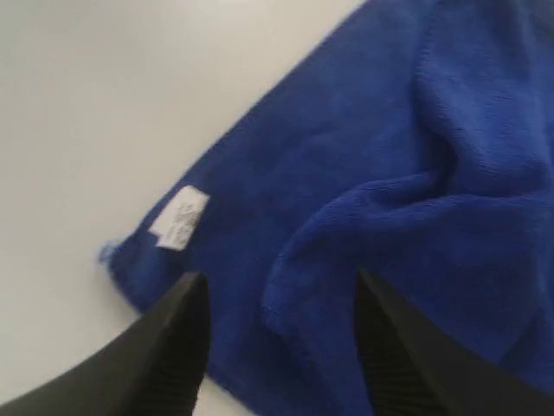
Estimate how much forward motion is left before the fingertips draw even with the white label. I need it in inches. 3.3 in.
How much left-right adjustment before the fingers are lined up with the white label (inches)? 1.9 in to the left.
